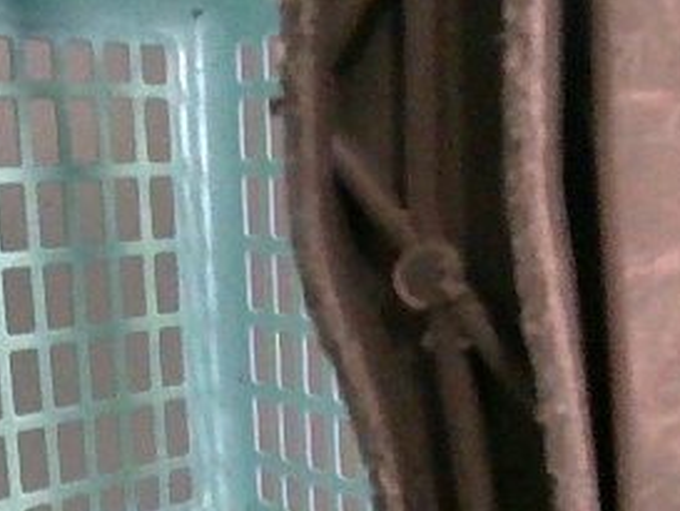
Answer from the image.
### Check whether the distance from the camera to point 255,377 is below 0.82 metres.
Yes.

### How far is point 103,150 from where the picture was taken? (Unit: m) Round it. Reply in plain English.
The photo places point 103,150 at a depth of 0.34 metres.

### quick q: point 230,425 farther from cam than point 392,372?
Yes.

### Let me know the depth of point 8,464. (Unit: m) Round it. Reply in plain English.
Point 8,464 has a depth from the camera of 0.33 metres.

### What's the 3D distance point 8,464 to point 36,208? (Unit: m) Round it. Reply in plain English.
The distance from point 8,464 to point 36,208 is 0.09 metres.

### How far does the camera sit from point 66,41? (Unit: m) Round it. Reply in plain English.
The photo places point 66,41 at a depth of 0.33 metres.

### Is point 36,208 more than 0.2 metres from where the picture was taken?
Yes.

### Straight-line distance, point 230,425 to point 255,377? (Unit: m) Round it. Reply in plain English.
In the real scene, point 230,425 and point 255,377 are separated by 0.02 metres, point to point.

